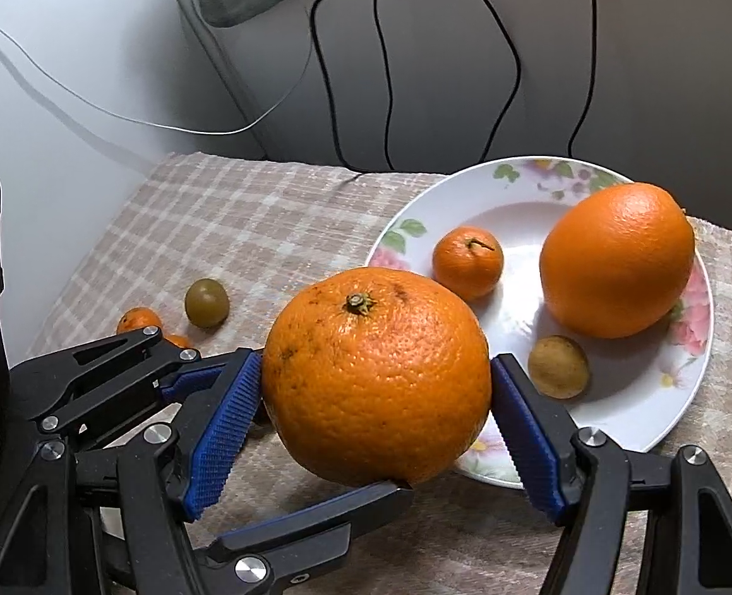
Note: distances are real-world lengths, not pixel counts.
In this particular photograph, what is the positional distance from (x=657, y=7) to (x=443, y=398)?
31.6 centimetres

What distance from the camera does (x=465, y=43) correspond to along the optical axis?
289 mm

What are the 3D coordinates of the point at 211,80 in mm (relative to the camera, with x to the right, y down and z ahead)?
(-232, -315, 478)

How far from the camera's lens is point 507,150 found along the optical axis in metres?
0.367

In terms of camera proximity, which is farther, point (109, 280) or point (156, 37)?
point (156, 37)

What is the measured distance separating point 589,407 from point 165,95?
566mm

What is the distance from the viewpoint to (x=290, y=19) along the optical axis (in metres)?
0.345

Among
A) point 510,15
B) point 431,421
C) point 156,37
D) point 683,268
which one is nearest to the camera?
point 431,421

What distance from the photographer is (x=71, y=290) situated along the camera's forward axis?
1.200 feet

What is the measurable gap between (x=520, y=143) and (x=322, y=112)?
251mm

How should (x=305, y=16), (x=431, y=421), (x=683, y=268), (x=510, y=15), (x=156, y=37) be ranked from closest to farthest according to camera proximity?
(x=431, y=421) → (x=683, y=268) → (x=510, y=15) → (x=305, y=16) → (x=156, y=37)

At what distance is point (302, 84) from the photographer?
1.408 ft

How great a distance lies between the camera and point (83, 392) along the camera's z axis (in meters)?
0.119

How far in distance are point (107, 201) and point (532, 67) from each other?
508 mm

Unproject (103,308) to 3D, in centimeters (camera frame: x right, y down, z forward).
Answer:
(-25.8, 1.8, 32.1)

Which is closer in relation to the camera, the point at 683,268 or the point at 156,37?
the point at 683,268

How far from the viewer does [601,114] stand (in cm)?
27.6

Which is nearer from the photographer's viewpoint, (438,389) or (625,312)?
(438,389)

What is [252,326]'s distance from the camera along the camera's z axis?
250 millimetres

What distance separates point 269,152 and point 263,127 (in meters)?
0.052

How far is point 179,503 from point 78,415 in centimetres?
7.0

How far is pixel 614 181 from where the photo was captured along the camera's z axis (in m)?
0.178

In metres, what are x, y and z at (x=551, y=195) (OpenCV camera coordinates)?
(0.107, -0.057, 0.200)
